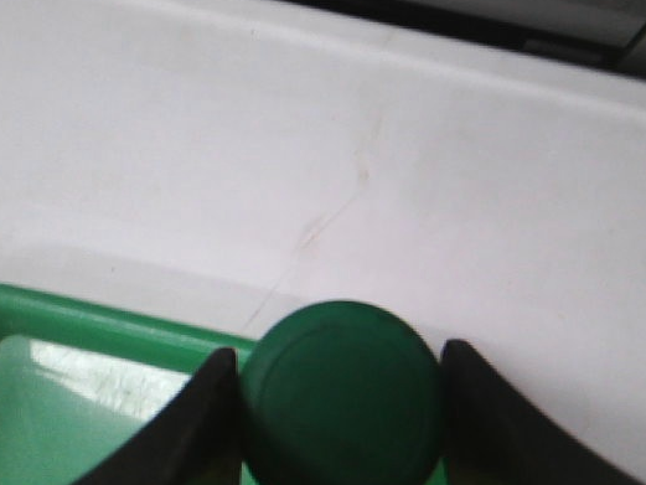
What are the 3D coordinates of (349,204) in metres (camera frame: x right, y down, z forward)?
(0.013, -0.019, 0.295)

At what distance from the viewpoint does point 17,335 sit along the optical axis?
11.04 inches

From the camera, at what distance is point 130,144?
0.999 ft

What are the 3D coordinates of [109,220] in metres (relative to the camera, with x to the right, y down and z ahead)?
(-0.102, -0.011, 0.295)

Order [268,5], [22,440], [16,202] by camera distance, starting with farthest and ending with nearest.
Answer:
[268,5], [16,202], [22,440]

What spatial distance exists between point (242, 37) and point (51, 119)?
10.4cm

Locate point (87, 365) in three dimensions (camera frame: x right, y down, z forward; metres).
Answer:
(-0.105, 0.055, 0.278)

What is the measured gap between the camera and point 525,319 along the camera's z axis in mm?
281

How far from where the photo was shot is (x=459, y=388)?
0.097 m

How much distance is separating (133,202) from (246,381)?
0.689ft

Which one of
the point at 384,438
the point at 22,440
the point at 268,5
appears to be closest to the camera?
the point at 384,438

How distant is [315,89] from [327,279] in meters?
0.098

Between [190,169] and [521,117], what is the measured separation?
0.546ft

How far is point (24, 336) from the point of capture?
0.280 m

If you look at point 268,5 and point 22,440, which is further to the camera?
point 268,5

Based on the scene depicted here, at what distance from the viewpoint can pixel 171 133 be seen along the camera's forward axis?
306mm

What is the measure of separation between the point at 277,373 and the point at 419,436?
1.02 inches

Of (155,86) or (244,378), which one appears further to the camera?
(155,86)

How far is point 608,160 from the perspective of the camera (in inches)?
11.67

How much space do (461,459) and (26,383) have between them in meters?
0.237

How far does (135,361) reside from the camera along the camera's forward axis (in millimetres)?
276

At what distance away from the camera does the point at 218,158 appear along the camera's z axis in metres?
0.302
